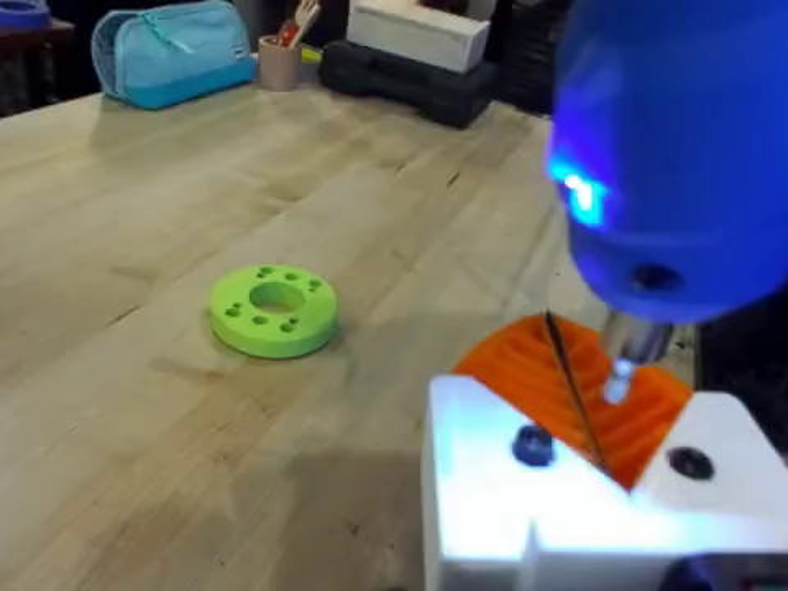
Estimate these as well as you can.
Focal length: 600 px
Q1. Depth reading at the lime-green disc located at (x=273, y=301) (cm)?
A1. 43.5

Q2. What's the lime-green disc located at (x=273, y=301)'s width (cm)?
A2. 8.4

